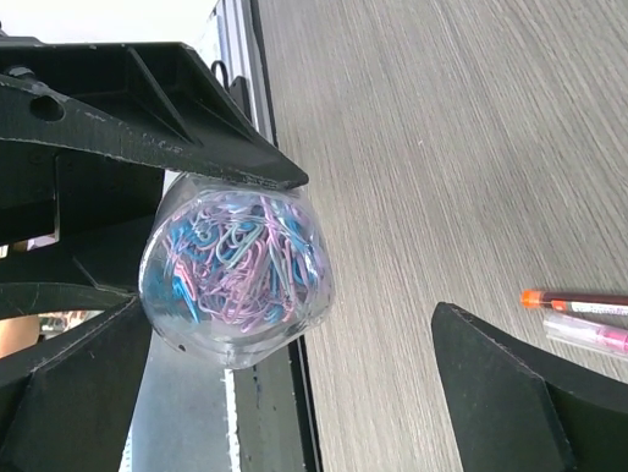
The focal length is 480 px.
**How far away does point <31, 278> sit from the point where this was shot in cm? Just the number.**
17.6

**Does the camera see point <290, 126> from a shorter distance than point <369, 11>? Write 1 for yes and 0 for no.**
0

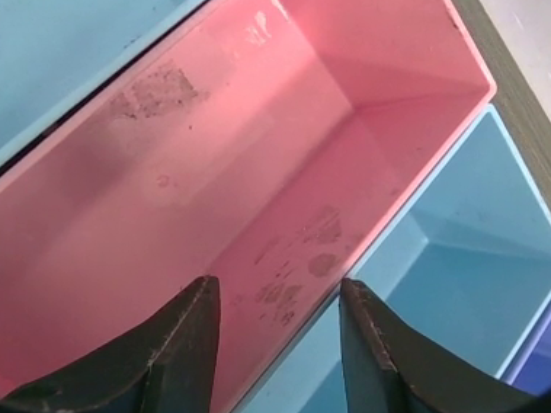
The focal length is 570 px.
**How far away does point <85, 149> sit from the point where this was shot in cm? Just the number.**
17.5

**Does the camera see point <163, 322> from a shorter distance than point <191, 79>? Write 1 for yes and 0 for no.**
1

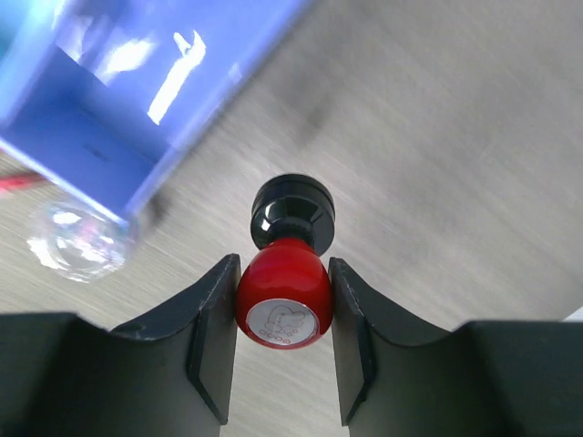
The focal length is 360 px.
**How far away does point <73, 151> sit from the point where this was shot in cm? Just the number.**
20.1

**Does the camera see point <389, 110> from a shorter distance than point <424, 295>? Write 1 for yes and 0 for no.**
1

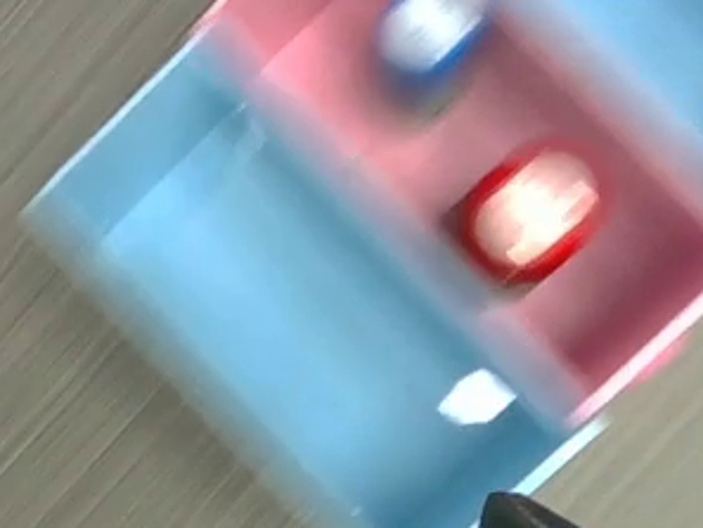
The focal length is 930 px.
**How far away does point <495, 458> sit from the point where this was shot in cm? Just the number.**
31.5

**Does the camera see point <351, 247> from a shorter distance than point <557, 242>? Write 1 for yes and 0 for no.**
0

